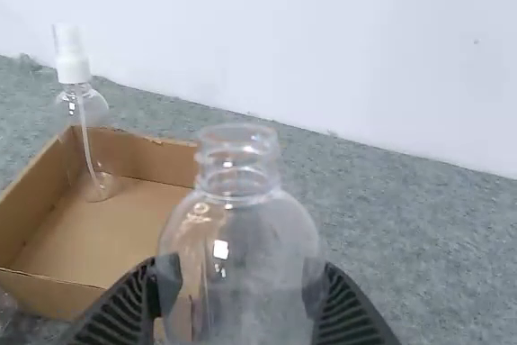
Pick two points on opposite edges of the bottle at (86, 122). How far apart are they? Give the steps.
Actual span: about 14.9 cm
Edge pixels: (58, 24), (108, 197)
Span in pixels = sqrt((108 - 58)^2 + (197 - 24)^2) = 180 px
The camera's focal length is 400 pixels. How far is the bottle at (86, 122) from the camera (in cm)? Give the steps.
Depth = focal length * actual span / span in pixels = 400 * 14.9 / 180 = 33.1 cm
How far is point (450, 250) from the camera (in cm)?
35.6
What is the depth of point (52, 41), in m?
0.531
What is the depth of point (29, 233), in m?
0.326
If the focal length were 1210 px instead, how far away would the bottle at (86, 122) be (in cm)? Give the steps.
Depth = focal length * actual span / span in pixels = 1210 * 14.9 / 180 = 100.2 cm
